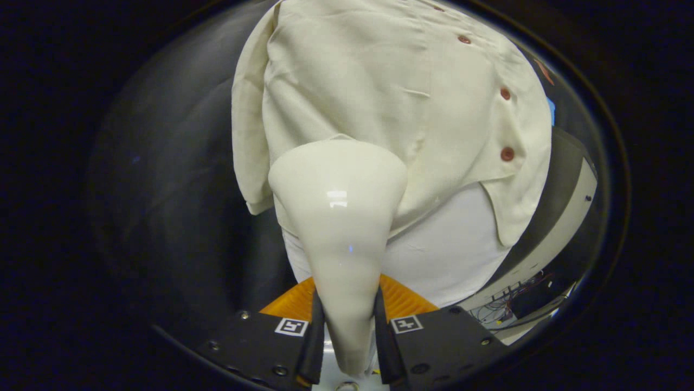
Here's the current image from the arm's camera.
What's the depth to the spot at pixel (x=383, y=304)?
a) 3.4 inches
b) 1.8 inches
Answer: a)
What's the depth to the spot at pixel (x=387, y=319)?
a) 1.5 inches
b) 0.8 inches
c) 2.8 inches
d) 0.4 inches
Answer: c)
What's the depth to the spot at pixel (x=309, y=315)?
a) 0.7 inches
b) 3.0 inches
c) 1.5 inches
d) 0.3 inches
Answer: b)
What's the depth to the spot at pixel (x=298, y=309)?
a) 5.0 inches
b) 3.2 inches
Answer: b)
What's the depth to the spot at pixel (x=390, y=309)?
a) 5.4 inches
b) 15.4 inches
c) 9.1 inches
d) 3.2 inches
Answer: d)
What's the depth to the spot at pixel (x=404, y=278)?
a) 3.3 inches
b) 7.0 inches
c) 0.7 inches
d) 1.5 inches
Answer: b)
